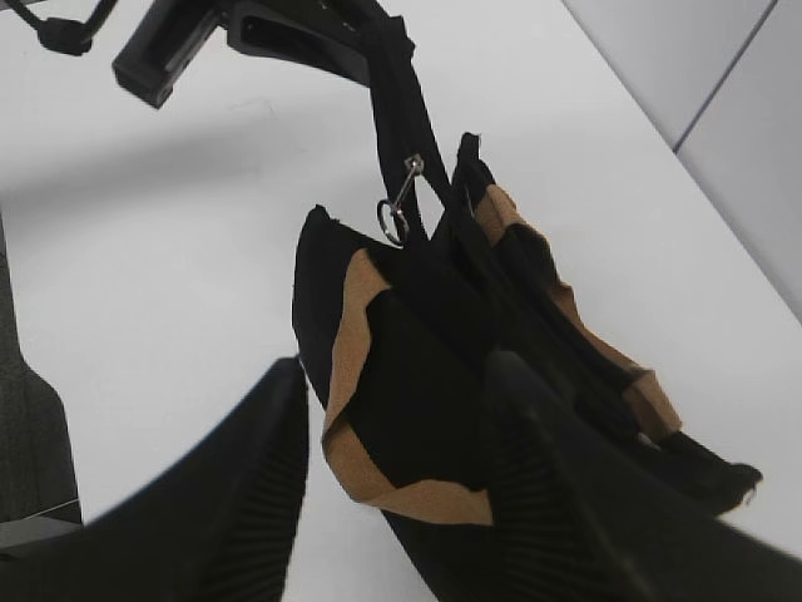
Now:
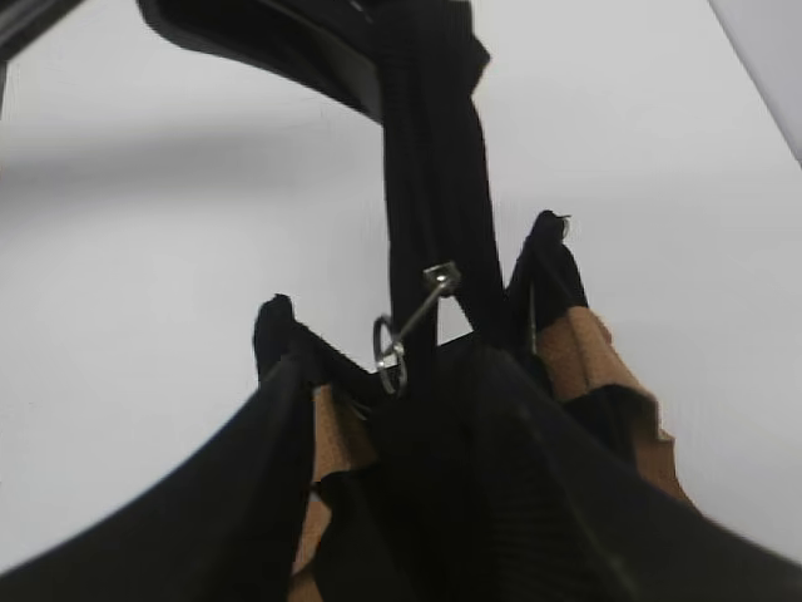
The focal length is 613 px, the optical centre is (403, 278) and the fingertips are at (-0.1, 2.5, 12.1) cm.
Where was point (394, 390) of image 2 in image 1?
[399, 239]
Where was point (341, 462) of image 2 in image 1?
[384, 285]
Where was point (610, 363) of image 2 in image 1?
[514, 215]
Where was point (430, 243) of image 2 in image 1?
[404, 145]
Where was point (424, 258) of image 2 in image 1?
[402, 156]
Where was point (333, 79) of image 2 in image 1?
[337, 66]
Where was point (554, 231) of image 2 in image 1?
[473, 145]
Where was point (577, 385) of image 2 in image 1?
[498, 231]
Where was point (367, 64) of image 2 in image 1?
[359, 56]
